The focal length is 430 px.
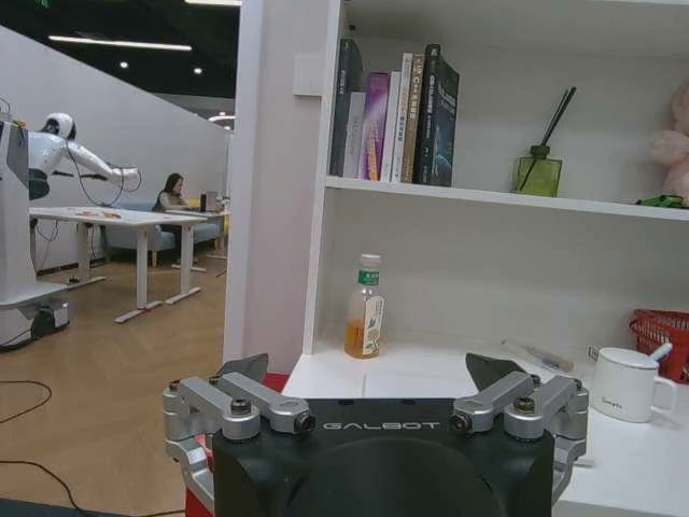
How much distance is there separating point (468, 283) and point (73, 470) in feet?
4.941

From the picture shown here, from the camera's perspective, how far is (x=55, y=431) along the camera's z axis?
169.2 centimetres

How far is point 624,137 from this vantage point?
909 millimetres

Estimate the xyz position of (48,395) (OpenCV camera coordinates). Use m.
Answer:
(-1.383, 0.608, 1.954)

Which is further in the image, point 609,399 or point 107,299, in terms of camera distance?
point 107,299

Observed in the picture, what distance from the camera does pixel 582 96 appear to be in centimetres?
90.3

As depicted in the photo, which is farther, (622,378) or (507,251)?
(507,251)

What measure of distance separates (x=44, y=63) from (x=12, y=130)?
2.180 m

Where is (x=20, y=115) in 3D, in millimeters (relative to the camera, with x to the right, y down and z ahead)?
(-2336, -1070, 3015)

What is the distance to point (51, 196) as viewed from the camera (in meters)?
3.571

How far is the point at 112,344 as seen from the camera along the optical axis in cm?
261.6

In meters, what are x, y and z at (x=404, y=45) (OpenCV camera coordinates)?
(0.123, -0.470, 0.906)

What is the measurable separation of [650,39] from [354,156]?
0.595 meters

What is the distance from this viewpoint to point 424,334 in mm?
991

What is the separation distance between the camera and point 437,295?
0.996m

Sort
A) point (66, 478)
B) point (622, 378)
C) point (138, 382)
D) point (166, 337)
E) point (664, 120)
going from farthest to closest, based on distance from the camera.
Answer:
point (166, 337) → point (138, 382) → point (66, 478) → point (664, 120) → point (622, 378)

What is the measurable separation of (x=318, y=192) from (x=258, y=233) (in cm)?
37.2

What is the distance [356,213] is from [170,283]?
3.681 meters

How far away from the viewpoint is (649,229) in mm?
936

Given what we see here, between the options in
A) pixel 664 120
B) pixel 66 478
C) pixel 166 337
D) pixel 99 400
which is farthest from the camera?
pixel 166 337

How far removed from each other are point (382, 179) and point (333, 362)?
35.3 centimetres

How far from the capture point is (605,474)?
0.512 m

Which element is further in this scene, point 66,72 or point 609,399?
point 66,72
